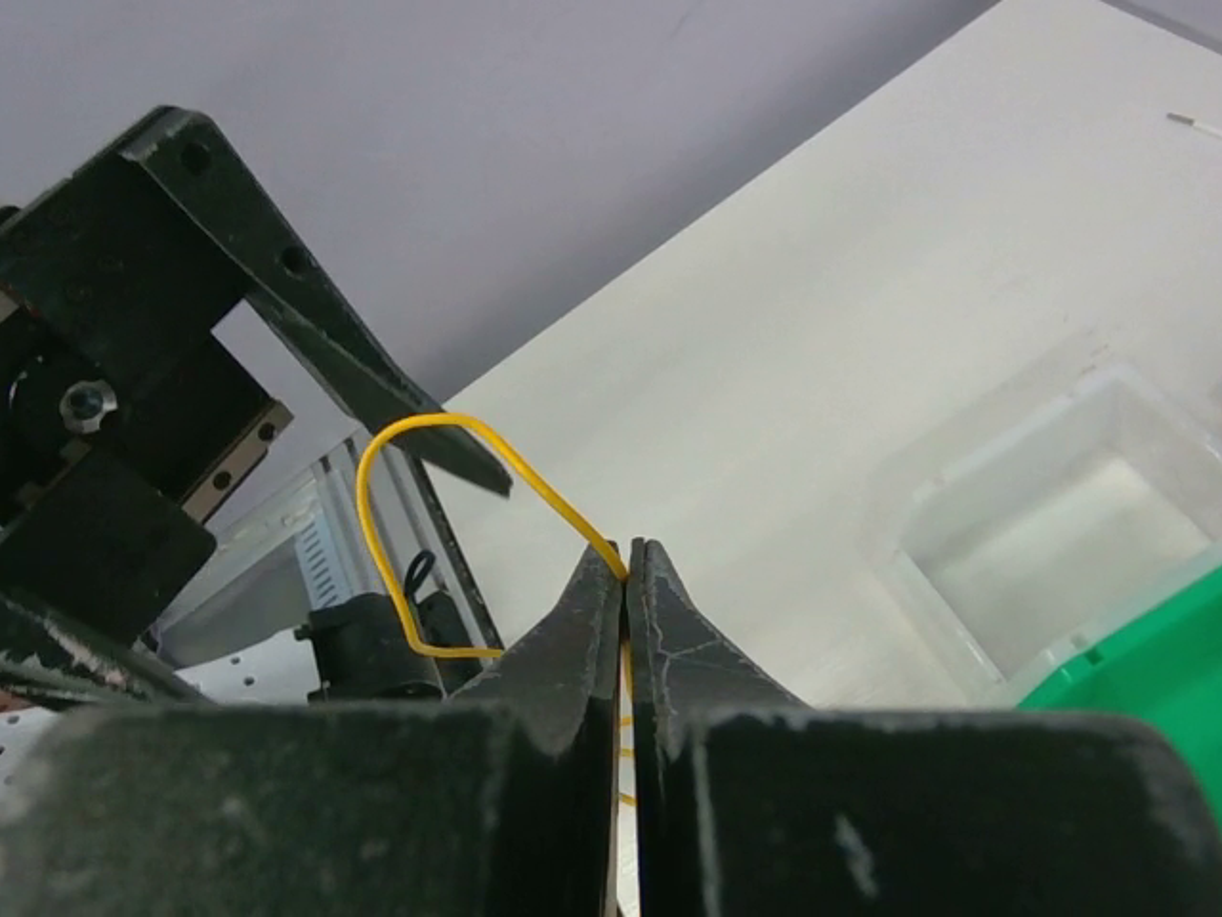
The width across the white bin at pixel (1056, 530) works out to 116 mm.
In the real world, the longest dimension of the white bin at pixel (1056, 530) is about 180 mm.
